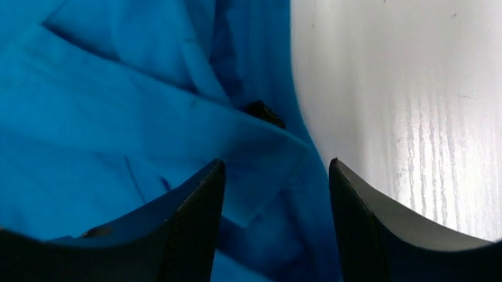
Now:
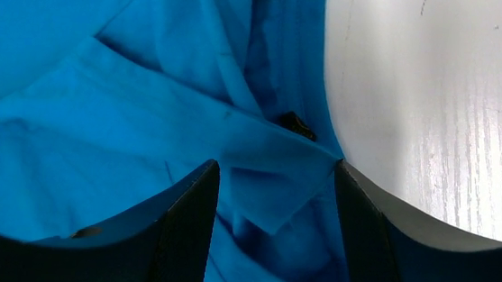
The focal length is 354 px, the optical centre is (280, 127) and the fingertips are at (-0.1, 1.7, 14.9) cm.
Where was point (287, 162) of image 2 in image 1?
[257, 151]
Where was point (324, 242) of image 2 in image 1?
[295, 232]
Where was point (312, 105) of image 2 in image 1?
[280, 94]
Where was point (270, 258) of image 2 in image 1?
[242, 251]
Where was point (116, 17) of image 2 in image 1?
[66, 3]
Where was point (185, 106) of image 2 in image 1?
[146, 97]
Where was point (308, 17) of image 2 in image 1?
[274, 5]
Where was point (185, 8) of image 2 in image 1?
out of view
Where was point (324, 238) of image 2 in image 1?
[295, 227]
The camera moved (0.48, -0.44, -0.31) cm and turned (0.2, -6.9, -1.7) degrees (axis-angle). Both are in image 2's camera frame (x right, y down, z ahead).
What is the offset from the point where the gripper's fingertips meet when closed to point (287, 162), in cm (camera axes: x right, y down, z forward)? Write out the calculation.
Match in image 1: (257, 151)
Lens distortion: small
Without the rotation = (257, 151) rotated by (-0.2, 6.9, 1.7) degrees = (299, 152)
Parallax in x = 299 - 287 = 12 px
Pixels from centre = 299 - 280 = 19 px
Depth = (focal length × move right - pixels from centre × move ahead) / parallax = (354 × 0.48 - 19 × (-0.31)) / 12 = (169.92 - (-5.89)) / 12 = 175.81 / 12 = 14.7 cm
Right of the camera = (x - centre x) × depth / focal length = (287 - 280) × 14.7 / 354 = 0.3 cm
Down from the camera = (y - centre y) × depth / focal length = (162 - 127) × 14.7 / 354 = 1.5 cm
Offset = (right, down, depth) - fingertips = (0.3, 1.5, 14.7) - (-0.1, 1.7, 14.9) = (0.4, -0.2, -0.2) cm
Would the fingertips close on that exact spot? yes
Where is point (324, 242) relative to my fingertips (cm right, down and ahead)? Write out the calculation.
Match in image 1: (295, 232)
Lens distortion: small
Without the rotation = (295, 232) rotated by (-0.2, 6.9, 1.7) degrees = (335, 236)
Parallax in x = 335 - 324 = 11 px
Pixels from centre = 335 - 280 = 55 px
Depth = (focal length × move right - pixels from centre × move ahead) / parallax = (354 × 0.48 - 55 × (-0.31)) / 11 = (169.92 - (-17.05)) / 11 = 186.97 / 11 = 17.0 cm
Right of the camera = (x - centre x) × depth / focal length = (324 - 280) × 17.0 / 354 = 2.1 cm
Down from the camera = (y - centre y) × depth / focal length = (242 - 127) × 17.0 / 354 = 5.5 cm
Offset = (right, down, depth) - fingertips = (2.1, 5.5, 17.0) - (-0.1, 1.7, 14.9) = (2.2, 3.8, 2.1) cm
Would the fingertips close on that exact spot? no
